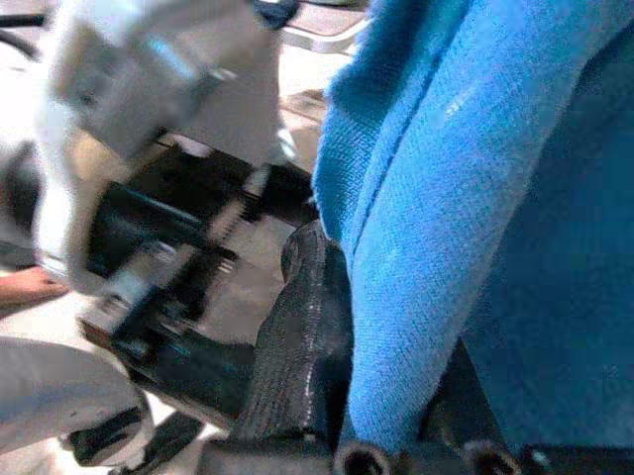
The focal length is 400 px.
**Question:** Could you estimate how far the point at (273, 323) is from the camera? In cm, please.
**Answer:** 6.7 cm

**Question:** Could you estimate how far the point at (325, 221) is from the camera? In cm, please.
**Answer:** 7.6 cm

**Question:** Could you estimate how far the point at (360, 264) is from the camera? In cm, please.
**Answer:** 6.0 cm

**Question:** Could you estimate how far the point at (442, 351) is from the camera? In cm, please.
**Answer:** 5.6 cm

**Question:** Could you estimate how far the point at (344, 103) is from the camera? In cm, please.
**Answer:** 6.5 cm

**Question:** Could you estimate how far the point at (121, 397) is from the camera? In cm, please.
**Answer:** 42.5 cm

